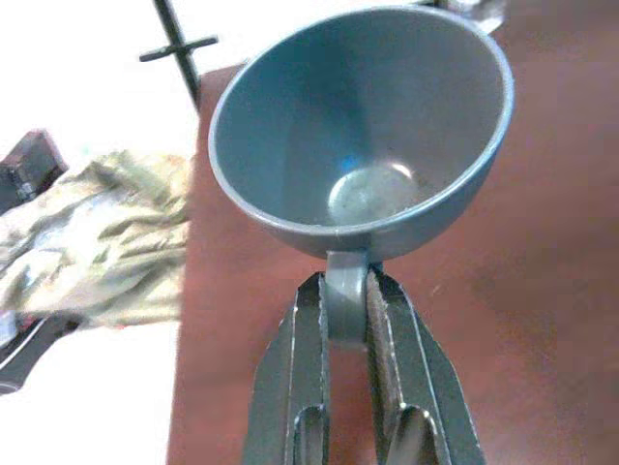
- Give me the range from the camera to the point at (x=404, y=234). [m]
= 0.095
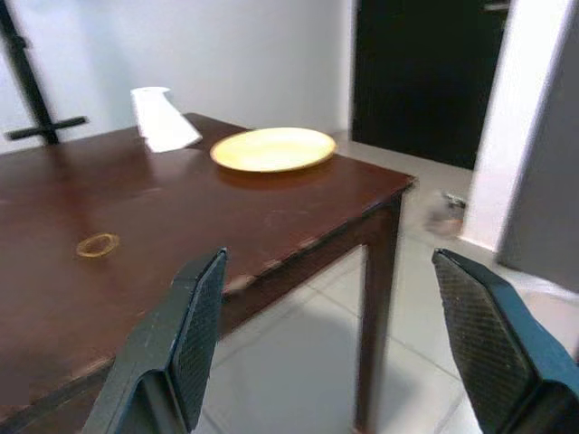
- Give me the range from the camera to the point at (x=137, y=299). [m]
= 0.333
